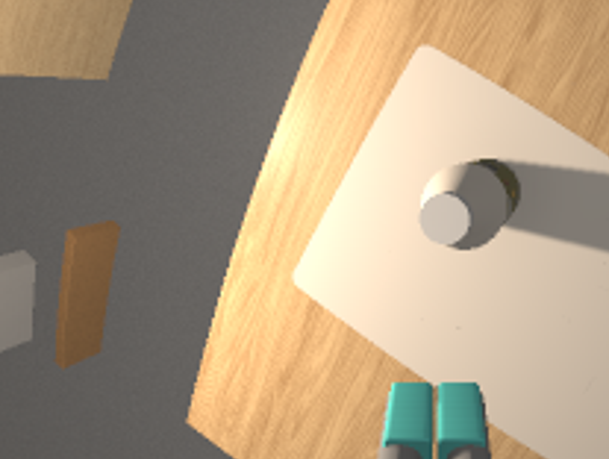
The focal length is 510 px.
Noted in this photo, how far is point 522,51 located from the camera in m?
0.396

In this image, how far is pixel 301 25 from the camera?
1.348 meters

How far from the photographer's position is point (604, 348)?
15.75 inches

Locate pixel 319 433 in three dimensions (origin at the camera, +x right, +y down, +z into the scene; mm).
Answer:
(10, 244, 577)

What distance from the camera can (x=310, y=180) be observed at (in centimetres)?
52.1

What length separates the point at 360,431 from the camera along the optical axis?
54.7 centimetres

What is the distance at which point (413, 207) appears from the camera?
1.543 feet

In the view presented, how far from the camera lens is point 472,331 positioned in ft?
1.515

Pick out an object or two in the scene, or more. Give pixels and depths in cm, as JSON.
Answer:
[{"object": "bottle", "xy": [483, 201], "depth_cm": 30.2}]

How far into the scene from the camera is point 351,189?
0.499 m
